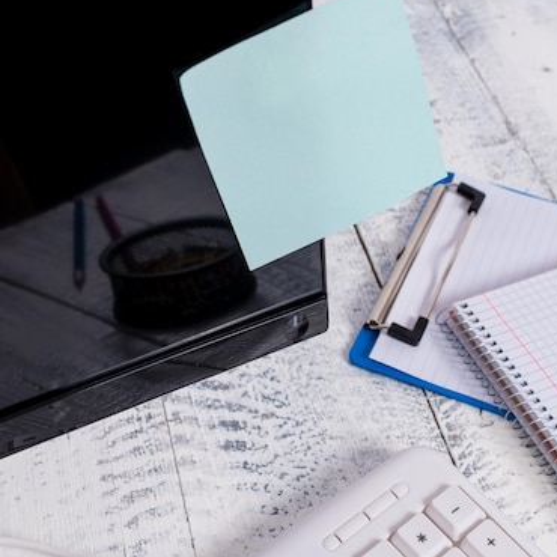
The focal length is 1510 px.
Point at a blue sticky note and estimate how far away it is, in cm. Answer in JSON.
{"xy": [315, 122], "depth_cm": 48.7}
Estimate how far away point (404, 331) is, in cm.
58.3
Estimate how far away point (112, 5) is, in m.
0.435
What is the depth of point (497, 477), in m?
0.544
